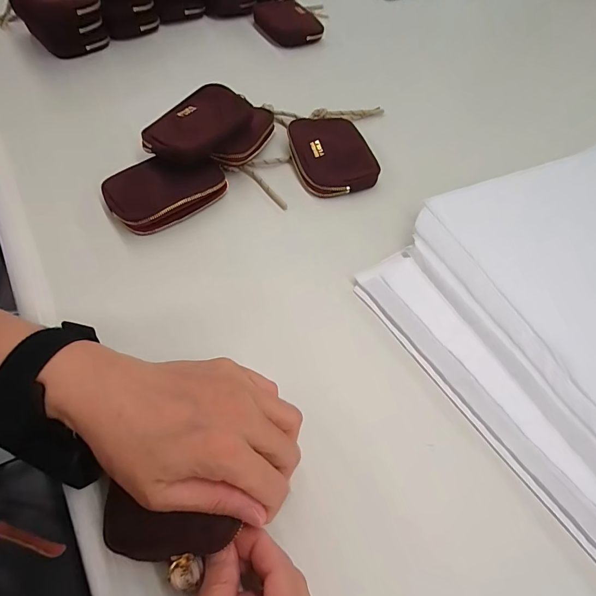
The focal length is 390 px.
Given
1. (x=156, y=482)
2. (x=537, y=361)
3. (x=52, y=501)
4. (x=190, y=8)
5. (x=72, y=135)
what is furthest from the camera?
(x=190, y=8)

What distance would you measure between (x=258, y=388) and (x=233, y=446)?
2.06 inches

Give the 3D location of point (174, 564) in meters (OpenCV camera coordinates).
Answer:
(-0.071, 0.152, 0.220)

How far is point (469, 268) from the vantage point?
0.362 meters

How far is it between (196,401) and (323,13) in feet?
2.394

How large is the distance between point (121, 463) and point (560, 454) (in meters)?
0.292

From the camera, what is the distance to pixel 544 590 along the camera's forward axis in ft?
0.946

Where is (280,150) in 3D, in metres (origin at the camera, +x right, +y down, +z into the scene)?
(-0.021, -0.178, 0.465)

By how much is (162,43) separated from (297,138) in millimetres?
342

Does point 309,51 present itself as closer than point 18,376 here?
No

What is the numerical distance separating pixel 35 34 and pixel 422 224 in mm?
588

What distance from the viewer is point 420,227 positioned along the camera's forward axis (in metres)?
0.382

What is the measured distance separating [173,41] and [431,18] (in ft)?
1.513

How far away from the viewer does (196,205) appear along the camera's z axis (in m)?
0.395

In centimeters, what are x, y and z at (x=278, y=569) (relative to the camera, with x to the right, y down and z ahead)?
(-1.0, 14.4, 20.5)

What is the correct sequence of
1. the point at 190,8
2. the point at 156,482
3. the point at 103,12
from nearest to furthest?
the point at 156,482, the point at 103,12, the point at 190,8

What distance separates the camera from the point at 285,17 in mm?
634

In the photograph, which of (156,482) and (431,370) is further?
(431,370)

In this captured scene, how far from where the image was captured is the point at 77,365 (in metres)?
0.222

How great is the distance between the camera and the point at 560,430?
283mm

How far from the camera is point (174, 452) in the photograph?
204 millimetres

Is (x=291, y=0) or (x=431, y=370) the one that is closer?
(x=431, y=370)

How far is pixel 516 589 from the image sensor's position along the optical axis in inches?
11.72
